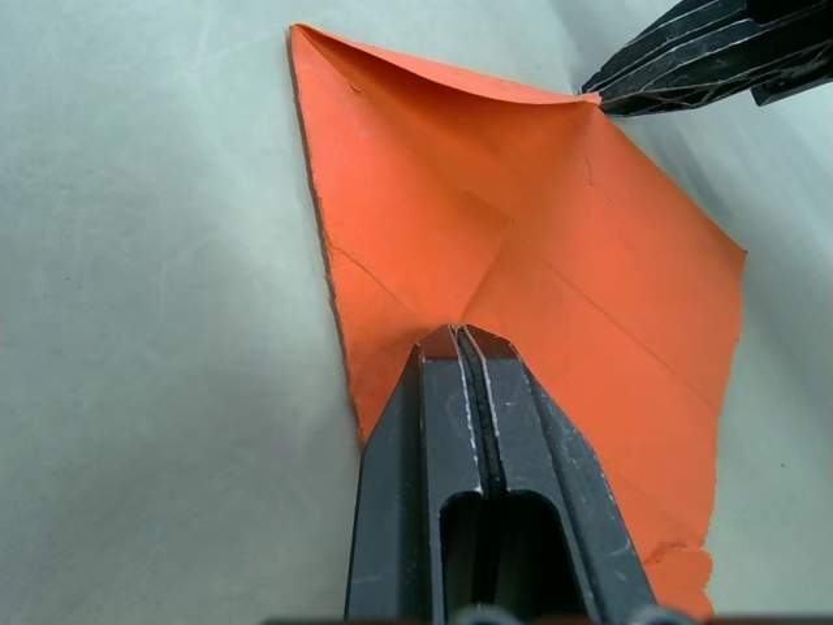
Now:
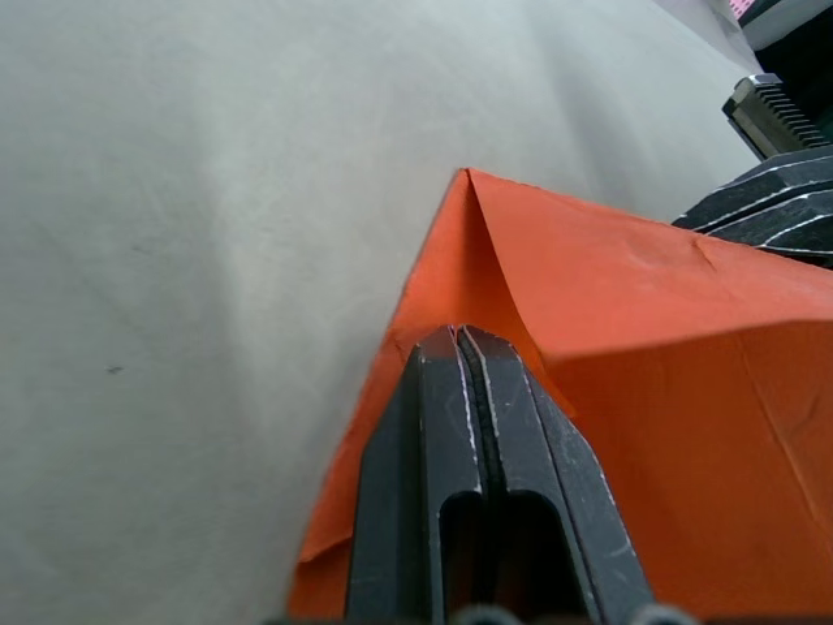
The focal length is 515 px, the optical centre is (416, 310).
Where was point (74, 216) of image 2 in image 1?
out of view
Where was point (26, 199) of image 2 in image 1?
out of view
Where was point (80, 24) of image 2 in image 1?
out of view
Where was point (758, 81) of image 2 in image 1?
out of view
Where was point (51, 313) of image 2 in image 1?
out of view
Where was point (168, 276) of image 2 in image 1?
out of view
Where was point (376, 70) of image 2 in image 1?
out of view
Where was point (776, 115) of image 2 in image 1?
out of view
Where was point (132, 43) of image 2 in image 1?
out of view
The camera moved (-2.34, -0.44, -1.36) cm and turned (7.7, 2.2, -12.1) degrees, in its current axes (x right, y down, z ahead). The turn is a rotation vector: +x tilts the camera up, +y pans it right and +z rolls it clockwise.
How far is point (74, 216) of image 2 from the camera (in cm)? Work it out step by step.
In image 1: out of view, so can't triangulate
Depth ≈ 7.6 cm
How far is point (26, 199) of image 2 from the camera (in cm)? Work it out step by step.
In image 1: out of view, so can't triangulate
Depth ≈ 7.3 cm
